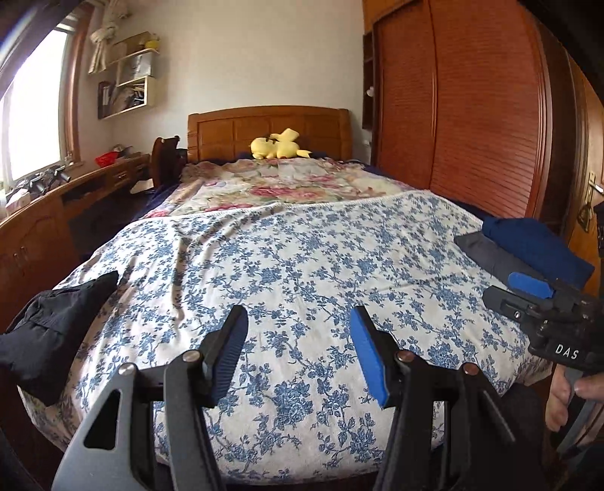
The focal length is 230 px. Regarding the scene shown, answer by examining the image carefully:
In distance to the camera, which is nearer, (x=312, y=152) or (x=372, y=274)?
(x=372, y=274)

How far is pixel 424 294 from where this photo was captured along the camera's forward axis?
42.4 centimetres

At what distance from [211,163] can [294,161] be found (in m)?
0.64

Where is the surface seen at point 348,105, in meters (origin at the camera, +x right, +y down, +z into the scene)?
(0.470, -1.386, 1.865)

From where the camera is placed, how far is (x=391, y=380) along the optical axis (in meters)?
0.07

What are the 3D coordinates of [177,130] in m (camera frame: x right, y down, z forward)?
(-1.112, -1.092, 1.684)

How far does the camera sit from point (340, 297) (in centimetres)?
43.5

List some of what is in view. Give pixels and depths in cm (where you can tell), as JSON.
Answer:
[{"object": "headboard", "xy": [264, 128], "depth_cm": 177.2}, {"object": "yellow plush", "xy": [278, 145], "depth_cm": 169.7}, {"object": "bed", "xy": [302, 287], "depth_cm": 46.4}, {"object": "black garment", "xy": [53, 325]}]

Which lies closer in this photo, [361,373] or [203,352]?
[203,352]

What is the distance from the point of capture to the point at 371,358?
8.6 centimetres

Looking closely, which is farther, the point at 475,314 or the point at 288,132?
the point at 288,132

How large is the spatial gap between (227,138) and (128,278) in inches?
64.92

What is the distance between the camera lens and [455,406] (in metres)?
0.06

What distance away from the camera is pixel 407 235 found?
66.6 centimetres

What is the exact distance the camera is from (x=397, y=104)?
1297 millimetres

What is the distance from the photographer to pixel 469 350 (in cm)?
26.8

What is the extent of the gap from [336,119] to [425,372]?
220.4cm

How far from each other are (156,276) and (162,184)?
3.272ft
